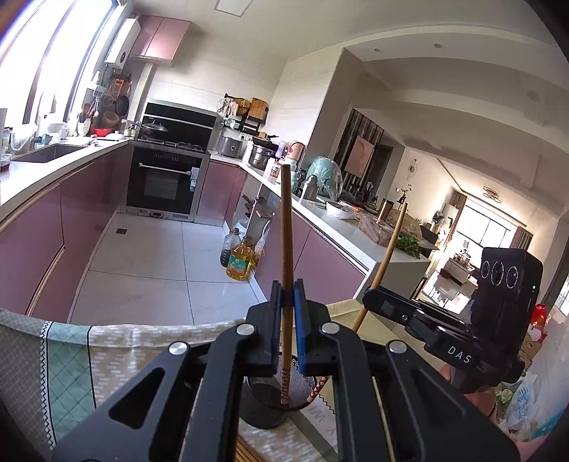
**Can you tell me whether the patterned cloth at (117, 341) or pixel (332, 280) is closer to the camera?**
The patterned cloth at (117, 341).

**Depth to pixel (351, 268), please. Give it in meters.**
0.842 m.

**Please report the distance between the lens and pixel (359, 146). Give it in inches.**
137.4 in.

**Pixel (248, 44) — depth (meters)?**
1.962 m.

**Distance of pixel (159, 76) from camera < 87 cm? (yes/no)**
No.

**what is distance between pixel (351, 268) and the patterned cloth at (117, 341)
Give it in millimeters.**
806 mm.

